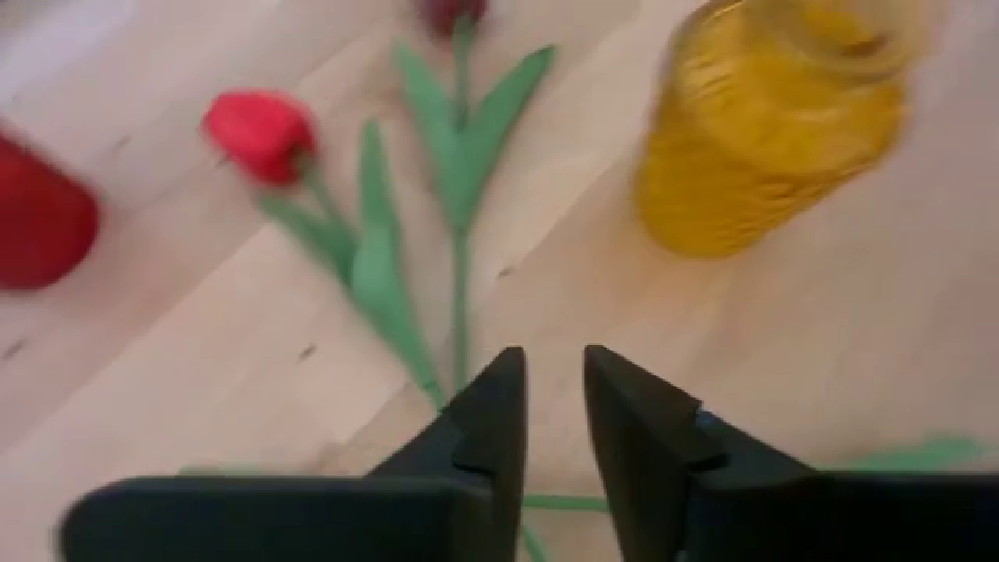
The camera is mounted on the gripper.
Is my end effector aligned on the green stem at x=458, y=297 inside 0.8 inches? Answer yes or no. no
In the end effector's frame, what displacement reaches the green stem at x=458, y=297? left by 0.030 metres, down by 0.022 metres, forward by 0.101 metres
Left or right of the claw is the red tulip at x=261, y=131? left
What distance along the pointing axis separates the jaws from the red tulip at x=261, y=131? approximately 0.123 metres
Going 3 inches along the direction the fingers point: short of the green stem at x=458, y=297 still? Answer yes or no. yes
